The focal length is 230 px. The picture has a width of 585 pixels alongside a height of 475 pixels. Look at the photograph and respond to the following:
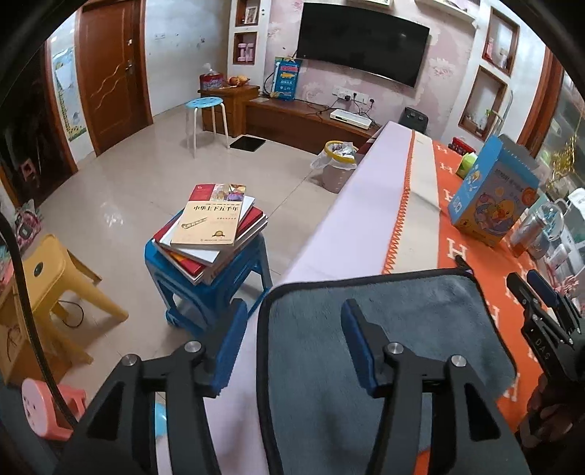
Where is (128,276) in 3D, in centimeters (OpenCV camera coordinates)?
(-88.9, 15.7, 99.1)

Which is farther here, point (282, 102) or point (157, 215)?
point (282, 102)

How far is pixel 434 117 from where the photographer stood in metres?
1.406

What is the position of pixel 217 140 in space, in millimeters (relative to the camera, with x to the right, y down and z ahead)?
(-717, -1054, 1941)

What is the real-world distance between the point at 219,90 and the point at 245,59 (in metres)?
0.527

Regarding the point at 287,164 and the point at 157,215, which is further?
the point at 287,164

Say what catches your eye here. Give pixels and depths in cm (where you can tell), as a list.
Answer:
- orange tablecloth (472, 256): 27.0 cm
- yellow stool (62, 285)
- grey towel (410, 329): 18.1 cm

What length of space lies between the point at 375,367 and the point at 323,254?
0.176 metres

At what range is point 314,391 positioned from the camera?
13.9cm

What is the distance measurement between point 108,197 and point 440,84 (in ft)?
9.477

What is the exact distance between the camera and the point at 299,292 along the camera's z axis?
0.200m

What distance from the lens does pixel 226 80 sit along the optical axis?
1863mm

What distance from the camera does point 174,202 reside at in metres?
1.362

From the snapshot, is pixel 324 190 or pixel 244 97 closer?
pixel 324 190

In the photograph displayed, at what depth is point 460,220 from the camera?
301 mm

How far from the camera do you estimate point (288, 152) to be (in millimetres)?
1885

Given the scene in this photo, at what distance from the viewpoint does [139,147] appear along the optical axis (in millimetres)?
1855

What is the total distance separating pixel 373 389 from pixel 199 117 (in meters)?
2.851
